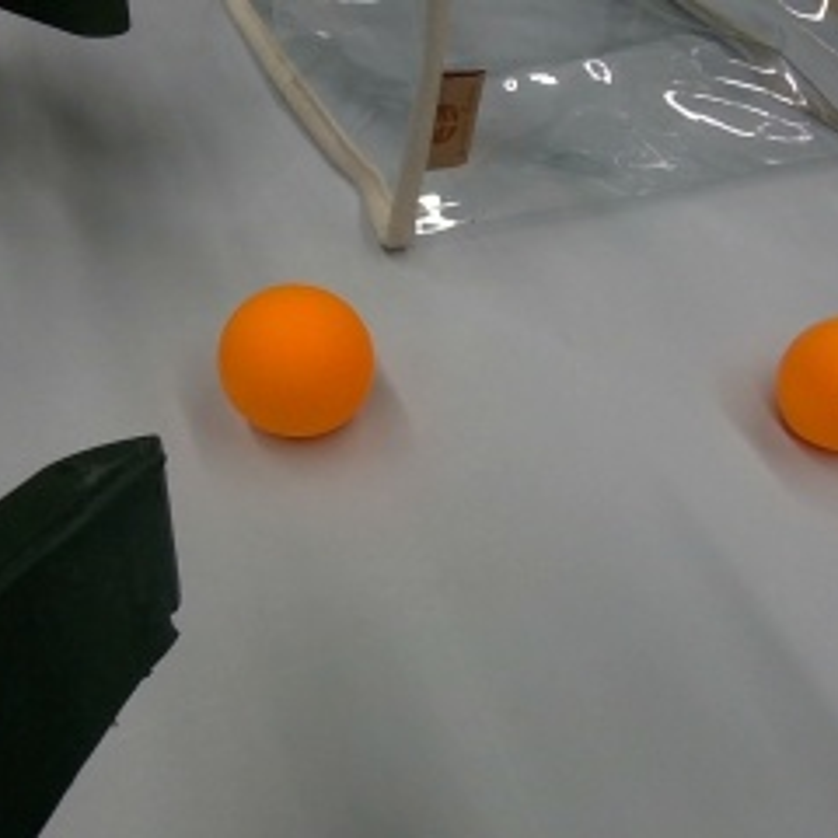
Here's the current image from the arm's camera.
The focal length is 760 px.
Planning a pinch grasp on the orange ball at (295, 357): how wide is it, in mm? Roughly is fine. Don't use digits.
Thirty-seven millimetres
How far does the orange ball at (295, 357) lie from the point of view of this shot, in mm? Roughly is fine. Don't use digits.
One hundred eighty-five millimetres
